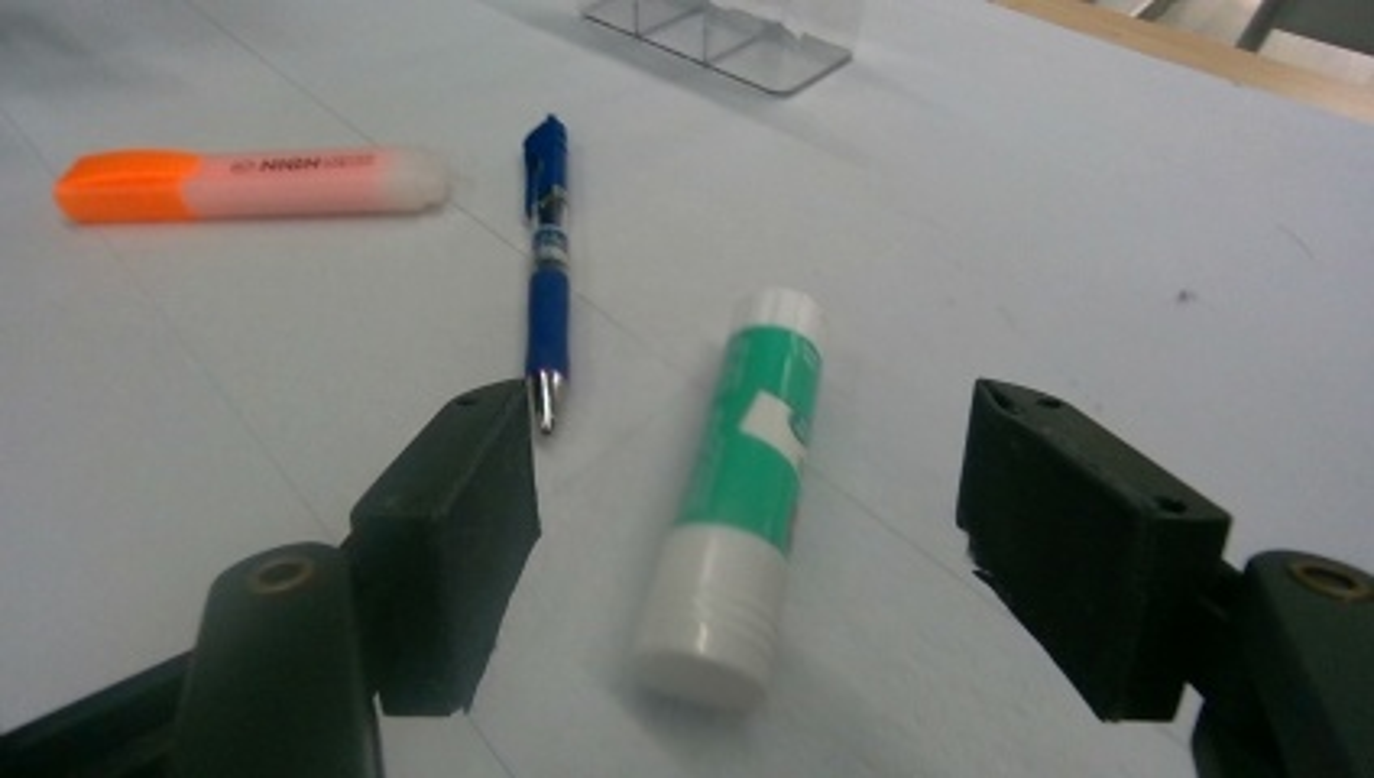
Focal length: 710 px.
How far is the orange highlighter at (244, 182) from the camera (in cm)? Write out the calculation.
True size ≈ 12.1 cm
Endpoints: (56, 188), (448, 176)
Apparent size = √((448 − 56)² + (188 − 176)²) = 392 px
Depth = focal length × true size / apparent size = 710 × 12.1 / 392 = 21.9 cm
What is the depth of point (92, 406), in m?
0.181
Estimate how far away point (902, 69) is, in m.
0.310
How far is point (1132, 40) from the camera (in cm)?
38.0
